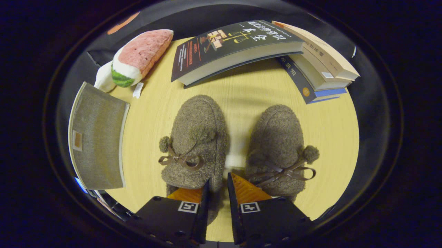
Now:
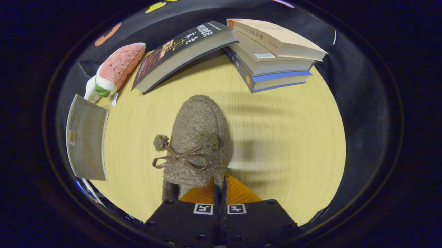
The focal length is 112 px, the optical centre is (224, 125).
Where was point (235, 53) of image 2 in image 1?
[293, 62]
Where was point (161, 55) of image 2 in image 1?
[216, 45]
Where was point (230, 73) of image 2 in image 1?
[285, 80]
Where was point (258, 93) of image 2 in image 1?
[311, 104]
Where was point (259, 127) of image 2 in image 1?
[313, 137]
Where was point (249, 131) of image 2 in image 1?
[307, 139]
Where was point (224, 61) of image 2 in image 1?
[276, 65]
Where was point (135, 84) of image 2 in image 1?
[179, 75]
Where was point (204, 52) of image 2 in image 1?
[272, 54]
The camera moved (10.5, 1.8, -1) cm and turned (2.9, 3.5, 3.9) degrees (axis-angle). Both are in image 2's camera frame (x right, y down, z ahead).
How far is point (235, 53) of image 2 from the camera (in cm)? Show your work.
Match in image 1: (293, 62)
Lens distortion: too large to triangulate
Estimated depth: about 17.8 cm
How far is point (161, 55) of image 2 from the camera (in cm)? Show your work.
Match in image 1: (216, 45)
Lens distortion: too large to triangulate
Estimated depth: about 16.9 cm
